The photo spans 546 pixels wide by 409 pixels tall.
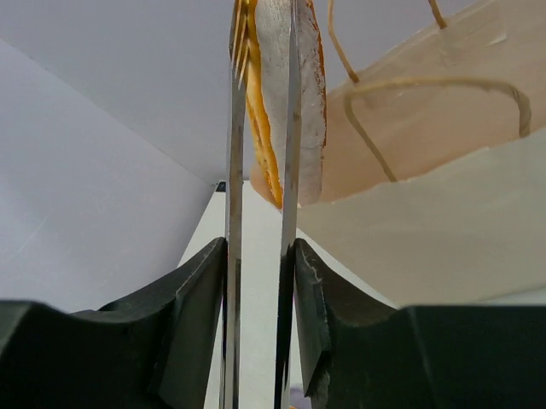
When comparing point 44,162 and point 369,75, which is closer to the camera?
point 369,75

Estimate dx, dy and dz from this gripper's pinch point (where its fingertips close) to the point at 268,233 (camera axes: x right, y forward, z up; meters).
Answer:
(-0.004, 0.577, -0.035)

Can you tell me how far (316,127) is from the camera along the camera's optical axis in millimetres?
150

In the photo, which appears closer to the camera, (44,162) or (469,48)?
(469,48)

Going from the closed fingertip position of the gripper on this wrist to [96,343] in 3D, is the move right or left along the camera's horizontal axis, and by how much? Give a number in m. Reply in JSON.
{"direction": "left", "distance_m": 0.019}

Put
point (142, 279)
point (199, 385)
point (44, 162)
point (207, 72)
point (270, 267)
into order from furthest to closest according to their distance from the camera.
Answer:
1. point (142, 279)
2. point (44, 162)
3. point (270, 267)
4. point (207, 72)
5. point (199, 385)

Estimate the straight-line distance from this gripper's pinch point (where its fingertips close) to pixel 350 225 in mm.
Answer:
130

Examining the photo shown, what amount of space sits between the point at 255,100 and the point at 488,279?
1.096 ft

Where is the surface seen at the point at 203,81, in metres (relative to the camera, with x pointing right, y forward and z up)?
(-0.118, 0.561, 0.216)

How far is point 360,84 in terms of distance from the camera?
31.0 cm

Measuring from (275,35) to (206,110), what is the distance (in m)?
0.535

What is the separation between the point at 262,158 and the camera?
0.151 meters

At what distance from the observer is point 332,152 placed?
348 mm

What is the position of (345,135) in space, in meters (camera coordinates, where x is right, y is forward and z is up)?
(0.074, 0.341, 0.076)

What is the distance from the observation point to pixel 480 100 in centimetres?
30.5

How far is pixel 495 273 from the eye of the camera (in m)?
0.333

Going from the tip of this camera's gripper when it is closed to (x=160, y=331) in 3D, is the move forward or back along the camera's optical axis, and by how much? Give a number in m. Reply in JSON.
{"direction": "back", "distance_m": 0.084}

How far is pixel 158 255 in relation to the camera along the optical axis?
2.961 ft

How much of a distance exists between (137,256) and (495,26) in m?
0.845

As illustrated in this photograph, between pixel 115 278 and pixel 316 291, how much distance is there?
857 mm

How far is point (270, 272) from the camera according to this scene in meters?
0.669

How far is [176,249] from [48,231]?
1.027 ft

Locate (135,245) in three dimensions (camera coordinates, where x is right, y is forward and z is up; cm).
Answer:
(-35.6, 85.9, -9.4)

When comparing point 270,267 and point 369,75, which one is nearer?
point 369,75

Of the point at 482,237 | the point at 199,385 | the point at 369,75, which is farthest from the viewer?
the point at 369,75

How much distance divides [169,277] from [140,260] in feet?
2.759

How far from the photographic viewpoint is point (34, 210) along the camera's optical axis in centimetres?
70.9
